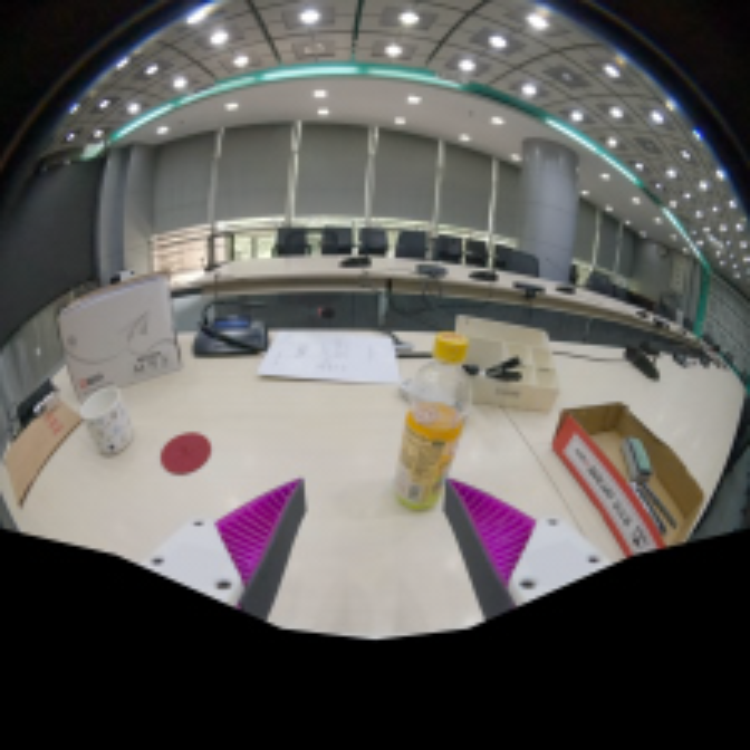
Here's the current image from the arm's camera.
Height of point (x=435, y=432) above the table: 13 cm
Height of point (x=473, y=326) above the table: 10 cm
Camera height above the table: 30 cm
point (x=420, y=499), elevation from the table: 3 cm
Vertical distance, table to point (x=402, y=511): 0 cm
